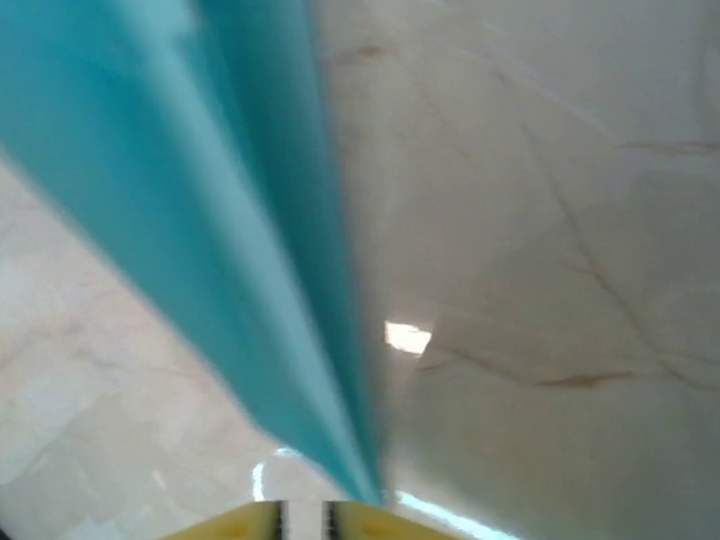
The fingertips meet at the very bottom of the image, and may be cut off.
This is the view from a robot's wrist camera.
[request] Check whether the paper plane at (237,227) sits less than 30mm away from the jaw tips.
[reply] No
